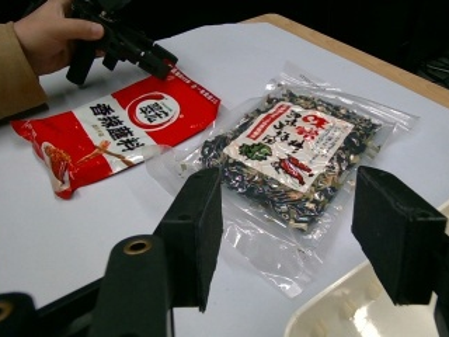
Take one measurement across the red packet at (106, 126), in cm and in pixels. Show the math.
Real size ≈ 20.6 cm
Opposite edges: (42, 159), (194, 83)
Size in pixels = √((194 − 42)² + (159 − 83)²) = 170 px
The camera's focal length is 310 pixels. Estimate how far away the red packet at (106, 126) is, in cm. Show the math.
Distance from the camera = focal length × real size / size in pixels = 310 × 20.6 / 170 = 37.6 cm
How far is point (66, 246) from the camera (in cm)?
27.0
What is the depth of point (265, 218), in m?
0.267
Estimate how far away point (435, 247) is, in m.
0.070
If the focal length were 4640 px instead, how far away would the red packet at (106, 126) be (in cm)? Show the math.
Distance from the camera = focal length × real size / size in pixels = 4640 × 20.6 / 170 = 562.3 cm
